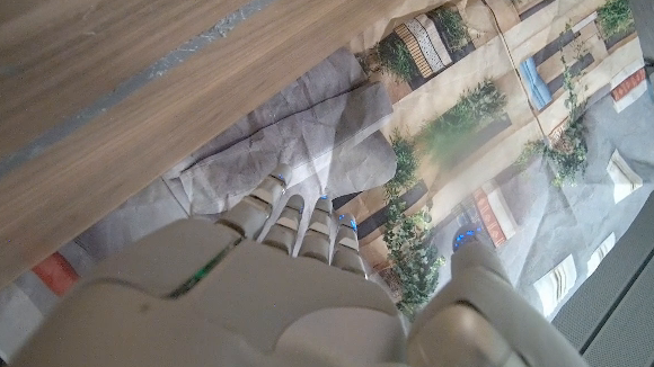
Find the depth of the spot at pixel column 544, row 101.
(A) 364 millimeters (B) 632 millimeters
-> B
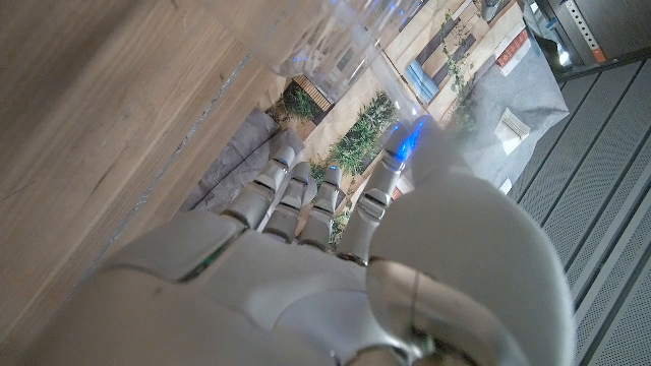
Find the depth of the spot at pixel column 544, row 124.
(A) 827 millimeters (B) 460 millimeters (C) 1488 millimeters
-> A
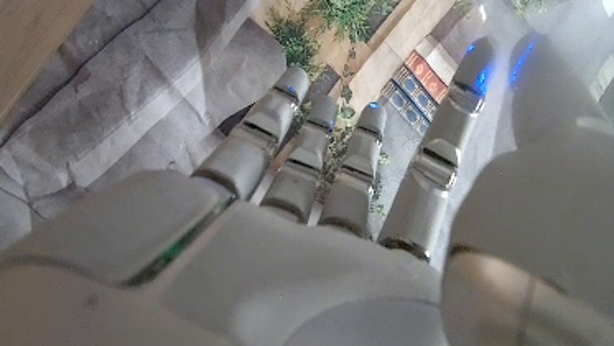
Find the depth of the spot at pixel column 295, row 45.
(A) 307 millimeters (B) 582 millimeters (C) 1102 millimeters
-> B
